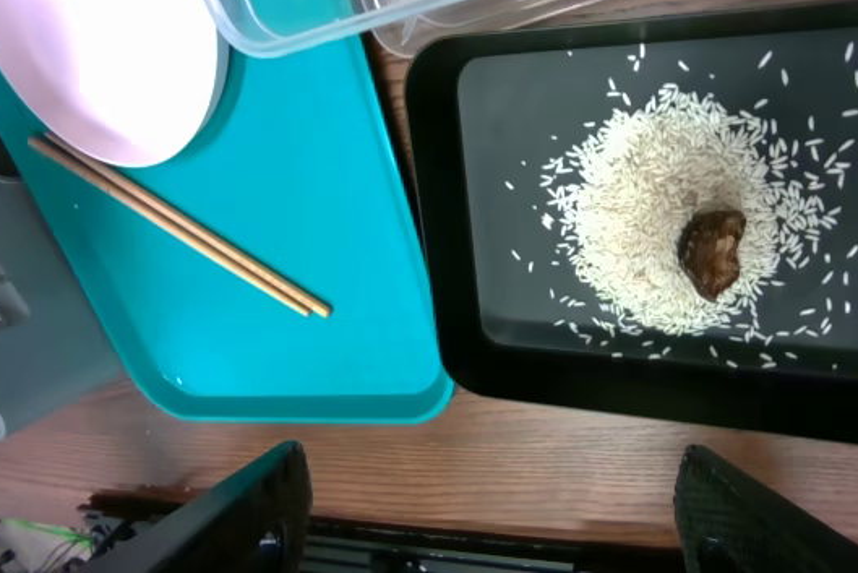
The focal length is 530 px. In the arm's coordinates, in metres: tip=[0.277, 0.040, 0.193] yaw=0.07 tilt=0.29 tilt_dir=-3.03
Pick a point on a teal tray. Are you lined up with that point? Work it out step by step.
Teal tray: at (284, 177)
Spot straight below the gripper: (606, 187)
Error right in the picture ≈ -0.199 m
Error up in the picture ≈ -0.012 m
Picture right, in the arm's axes = (cos(yaw), sin(yaw)) = (cos(0.07), sin(0.07)) = (0.998, 0.070)
Picture up, in the arm's axes = (-sin(yaw), cos(yaw)) = (-0.070, 0.998)
Move = error right × picture right + error up × picture up = -0.199 × (0.998, 0.070) + (-0.012) × (-0.070, 0.998) = (-0.198, -0.026) m
New position = tip + move = (0.277, 0.040) + (-0.198, -0.026) = (0.079, 0.014) m
Distance to move = √((-0.198)² + (-0.026)²) = 0.200 m
Lined up (within 0.02 m)? 0.200 ≥ 0.02, so no
